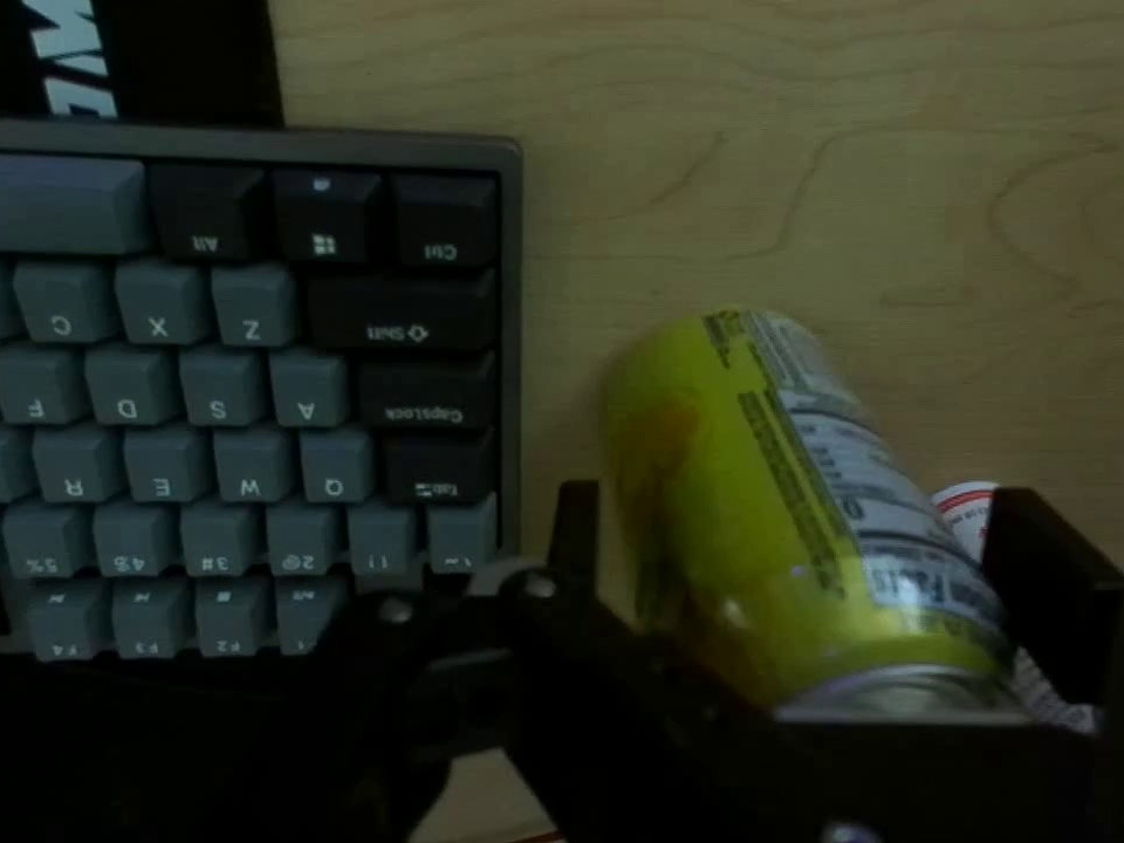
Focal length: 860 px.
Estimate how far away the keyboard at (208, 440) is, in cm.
21.2
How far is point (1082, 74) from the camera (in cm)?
21.0
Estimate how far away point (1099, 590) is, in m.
0.128
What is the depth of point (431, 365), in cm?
20.0
